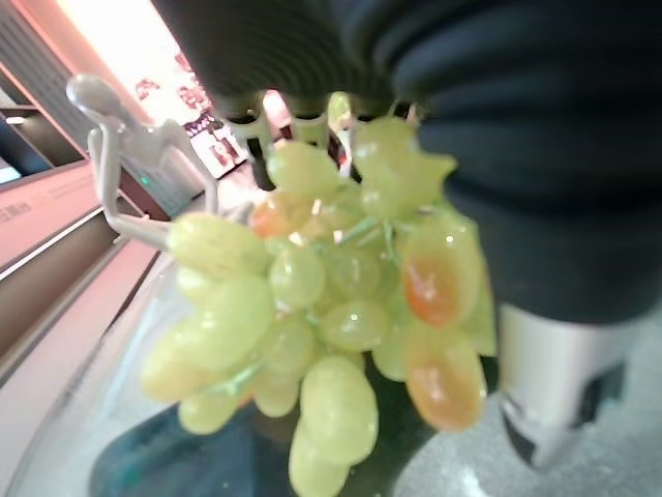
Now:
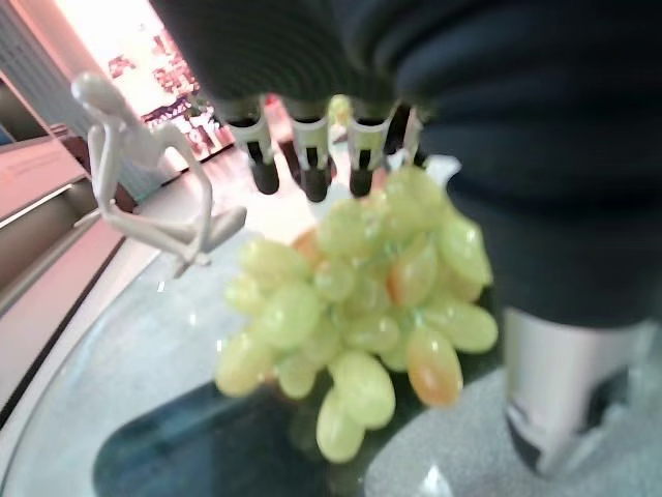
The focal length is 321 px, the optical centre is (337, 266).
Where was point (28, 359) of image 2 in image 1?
[73, 371]
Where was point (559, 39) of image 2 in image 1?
on the gripper
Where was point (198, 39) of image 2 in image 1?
on the gripper
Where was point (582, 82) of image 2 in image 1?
on the gripper
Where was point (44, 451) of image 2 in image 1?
[43, 468]
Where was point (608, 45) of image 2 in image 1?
on the gripper
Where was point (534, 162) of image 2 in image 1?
on the gripper
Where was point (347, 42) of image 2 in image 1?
on the gripper
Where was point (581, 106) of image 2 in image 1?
on the gripper
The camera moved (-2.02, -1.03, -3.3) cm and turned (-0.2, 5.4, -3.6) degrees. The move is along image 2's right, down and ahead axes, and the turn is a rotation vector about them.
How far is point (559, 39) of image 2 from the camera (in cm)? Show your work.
In image 1: it moves with the camera, so can't triangulate
Estimated depth ≈ 3.8 cm
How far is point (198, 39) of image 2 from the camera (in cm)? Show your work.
In image 1: it moves with the camera, so can't triangulate
Estimated depth ≈ 6.5 cm
